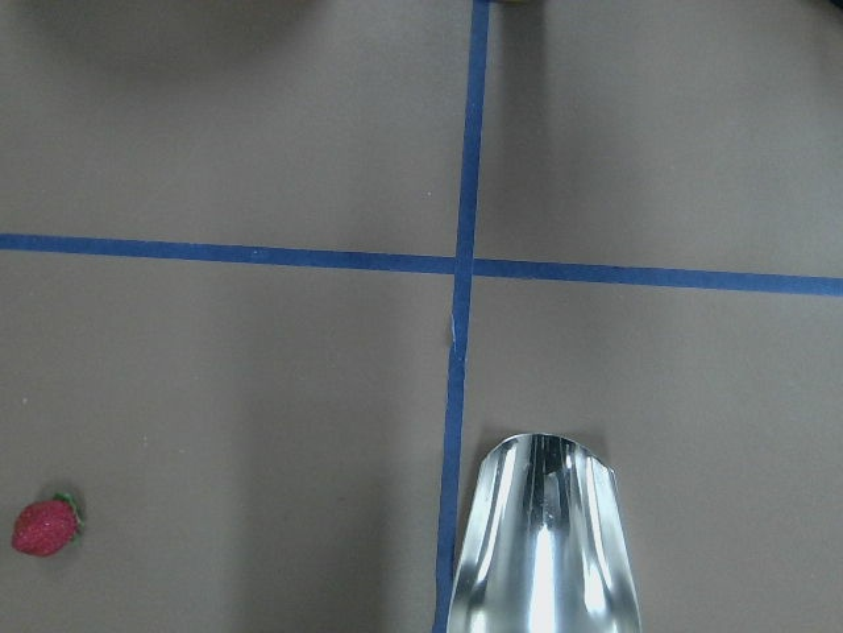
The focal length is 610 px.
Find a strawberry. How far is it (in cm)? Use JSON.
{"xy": [48, 525], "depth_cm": 33.4}
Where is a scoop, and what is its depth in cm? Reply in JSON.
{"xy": [540, 541], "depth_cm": 32.5}
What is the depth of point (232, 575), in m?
0.35
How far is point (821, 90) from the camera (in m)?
0.34
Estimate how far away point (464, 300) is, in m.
0.35
